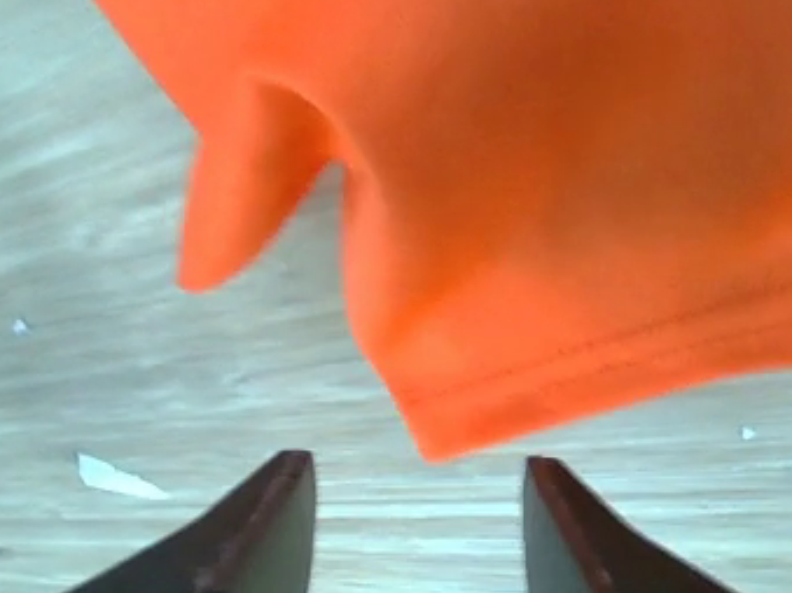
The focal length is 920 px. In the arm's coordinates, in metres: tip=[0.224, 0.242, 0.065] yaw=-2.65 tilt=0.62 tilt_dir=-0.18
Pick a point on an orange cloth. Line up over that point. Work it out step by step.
Orange cloth: at (690, 99)
Spot straight below the gripper: (520, 374)
Offset right in the picture ≈ 0.029 m
Offset up in the picture ≈ 0.059 m
Picture right, in the arm's axes = (cos(yaw), sin(yaw)) = (cos(-2.65), sin(-2.65)) = (-0.882, -0.472)
Picture up, in the arm's axes = (-sin(yaw), cos(yaw)) = (0.472, -0.882)
Move = offset right * picture right + offset up * picture up = 0.029 * (-0.882, -0.472) + 0.059 * (0.472, -0.882) = (0.002, -0.066) m
New position = tip + move = (0.224, 0.242) + (0.002, -0.066) = (0.226, 0.176) m
Length of the move = sqrt(0.002^2 + (-0.066)^2) = 0.066 m
Lined up to begin with (within 0.02 m)? 0.066 >= 0.02, so no
